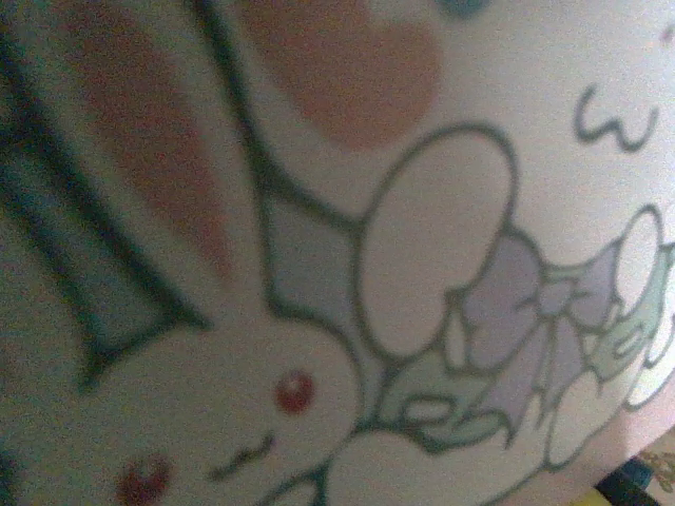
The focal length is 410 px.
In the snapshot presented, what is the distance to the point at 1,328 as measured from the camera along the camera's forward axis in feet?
0.075
